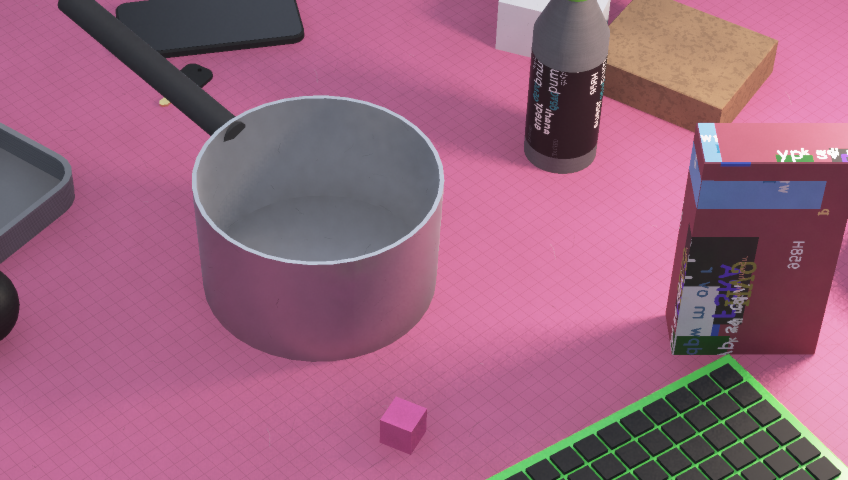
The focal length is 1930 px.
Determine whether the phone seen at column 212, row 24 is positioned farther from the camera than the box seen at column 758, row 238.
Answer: Yes.
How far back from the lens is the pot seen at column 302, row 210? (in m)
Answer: Approximately 1.41 m.
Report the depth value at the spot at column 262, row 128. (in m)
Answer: Approximately 1.36 m.
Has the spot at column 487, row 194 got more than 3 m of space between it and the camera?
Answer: No.
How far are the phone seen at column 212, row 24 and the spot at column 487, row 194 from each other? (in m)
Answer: Approximately 0.29 m.
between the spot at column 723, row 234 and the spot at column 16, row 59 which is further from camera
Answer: The spot at column 16, row 59.
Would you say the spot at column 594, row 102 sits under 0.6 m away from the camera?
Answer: No.
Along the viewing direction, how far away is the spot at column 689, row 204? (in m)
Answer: Approximately 1.25 m.
